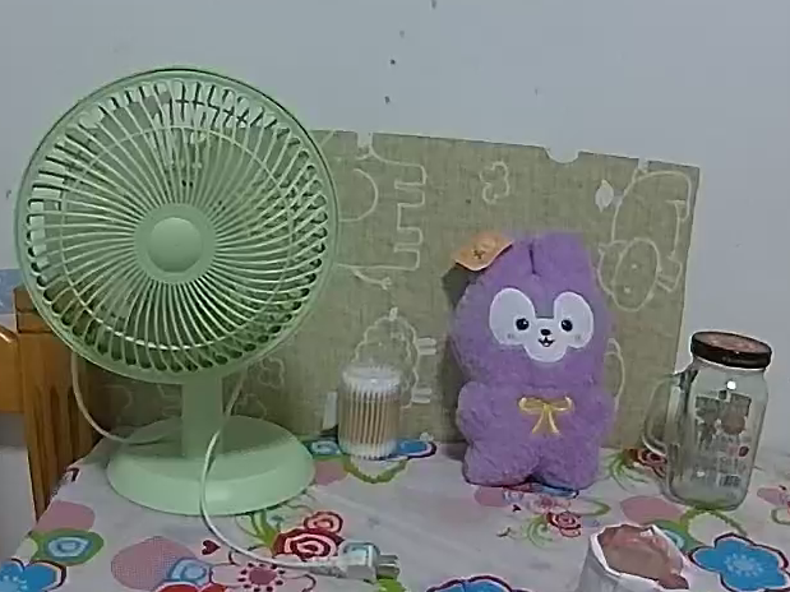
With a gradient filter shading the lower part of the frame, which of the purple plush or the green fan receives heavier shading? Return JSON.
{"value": "the purple plush"}

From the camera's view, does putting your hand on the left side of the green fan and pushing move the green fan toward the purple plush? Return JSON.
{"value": "yes"}

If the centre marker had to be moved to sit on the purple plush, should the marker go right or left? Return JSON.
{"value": "right"}

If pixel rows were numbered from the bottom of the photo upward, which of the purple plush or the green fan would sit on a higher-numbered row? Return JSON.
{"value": "the green fan"}

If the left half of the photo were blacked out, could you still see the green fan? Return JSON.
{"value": "no"}

